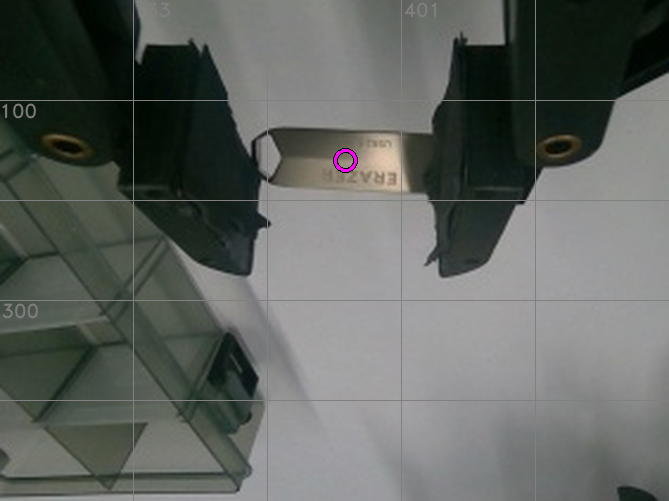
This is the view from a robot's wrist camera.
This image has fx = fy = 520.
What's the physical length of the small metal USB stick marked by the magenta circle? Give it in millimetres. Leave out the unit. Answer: 25
